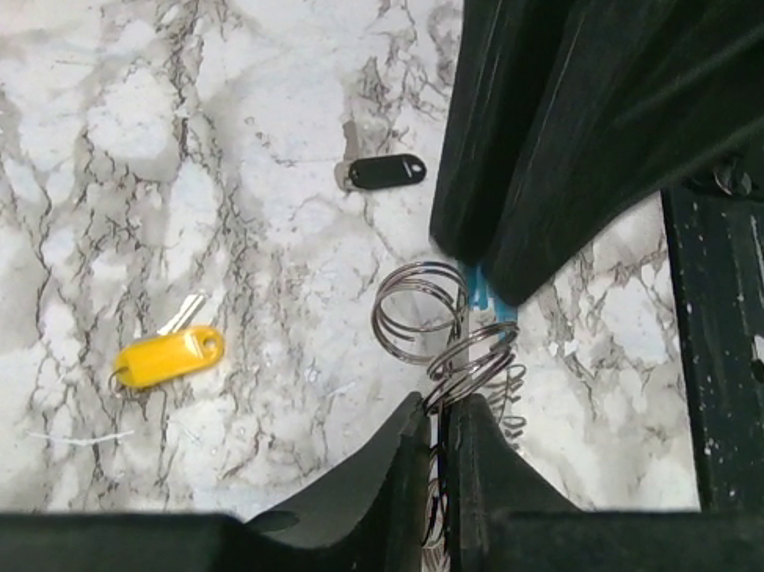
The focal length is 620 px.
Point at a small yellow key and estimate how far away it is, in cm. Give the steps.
Pixel: (156, 361)
Endpoints: (162, 336), (175, 376)
Size in the image = sqrt((175 - 162)^2 + (376 - 336)^2) = 42 px
Physical size: about 2.0 cm
Distance from the camera = focal length * physical size / size in the image = 620 * 2.0 / 42 = 29.5 cm
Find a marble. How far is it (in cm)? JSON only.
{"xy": [170, 102], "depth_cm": 35.4}
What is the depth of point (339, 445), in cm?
29.7
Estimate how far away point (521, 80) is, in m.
0.107
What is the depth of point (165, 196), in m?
0.328
